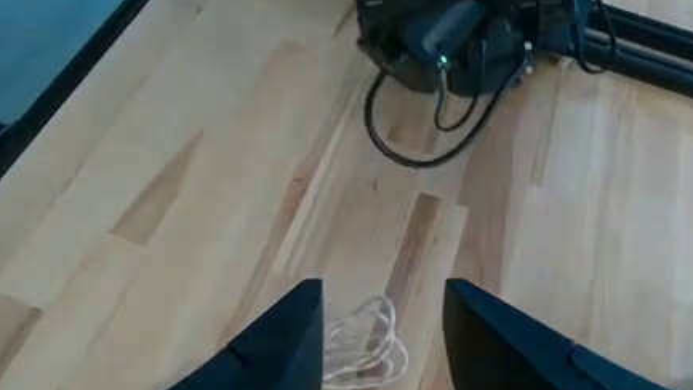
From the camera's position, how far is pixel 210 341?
0.364 m

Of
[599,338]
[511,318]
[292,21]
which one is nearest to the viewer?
[511,318]

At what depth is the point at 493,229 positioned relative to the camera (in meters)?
0.434

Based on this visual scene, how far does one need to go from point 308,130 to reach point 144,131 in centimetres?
14.1

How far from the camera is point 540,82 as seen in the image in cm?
52.3

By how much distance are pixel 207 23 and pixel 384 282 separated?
315mm

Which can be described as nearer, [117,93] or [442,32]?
[442,32]

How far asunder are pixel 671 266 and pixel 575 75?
0.211 m

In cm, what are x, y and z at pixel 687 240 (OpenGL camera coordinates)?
(29.5, -4.0, -44.7)

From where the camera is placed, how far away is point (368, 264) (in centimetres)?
40.6

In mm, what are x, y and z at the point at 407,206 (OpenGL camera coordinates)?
(51, -10, -436)

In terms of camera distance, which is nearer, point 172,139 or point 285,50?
point 172,139

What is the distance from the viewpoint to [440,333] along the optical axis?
0.384 m

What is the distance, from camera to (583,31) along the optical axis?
525 mm

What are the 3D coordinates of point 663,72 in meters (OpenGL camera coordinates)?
(0.323, 0.125, -0.530)

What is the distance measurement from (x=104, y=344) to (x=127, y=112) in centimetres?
20.4

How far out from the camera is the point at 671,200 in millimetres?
467

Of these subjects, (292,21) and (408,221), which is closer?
(408,221)

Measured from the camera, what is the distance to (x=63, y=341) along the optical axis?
0.352m

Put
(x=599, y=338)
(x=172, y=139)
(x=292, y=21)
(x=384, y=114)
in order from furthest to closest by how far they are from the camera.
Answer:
1. (x=292, y=21)
2. (x=384, y=114)
3. (x=172, y=139)
4. (x=599, y=338)

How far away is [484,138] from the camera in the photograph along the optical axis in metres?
0.480

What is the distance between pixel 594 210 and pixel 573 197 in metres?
0.020

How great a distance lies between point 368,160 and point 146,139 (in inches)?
7.55
